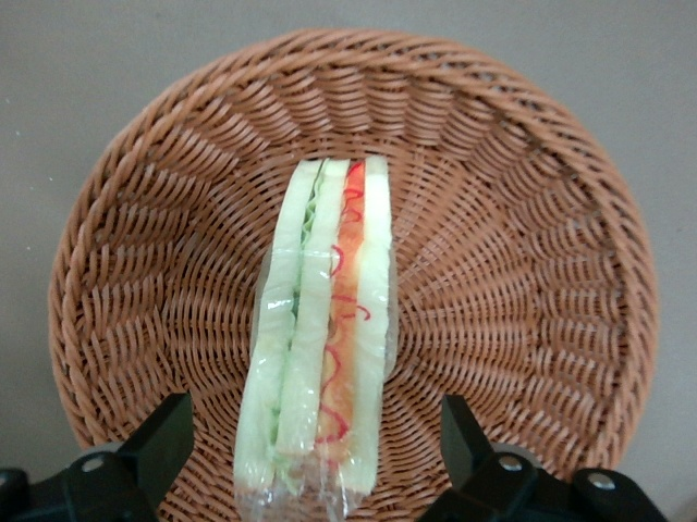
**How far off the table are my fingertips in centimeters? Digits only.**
9.6

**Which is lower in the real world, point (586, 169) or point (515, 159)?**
point (515, 159)

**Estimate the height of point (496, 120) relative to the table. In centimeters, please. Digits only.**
4.8

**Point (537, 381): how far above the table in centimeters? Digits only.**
1.9

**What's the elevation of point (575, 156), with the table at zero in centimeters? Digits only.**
6.1

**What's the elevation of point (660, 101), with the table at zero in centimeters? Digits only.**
0.0

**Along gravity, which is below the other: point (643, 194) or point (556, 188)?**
point (643, 194)

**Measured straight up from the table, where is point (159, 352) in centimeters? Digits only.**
1.5

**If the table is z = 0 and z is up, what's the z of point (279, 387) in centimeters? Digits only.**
11.4

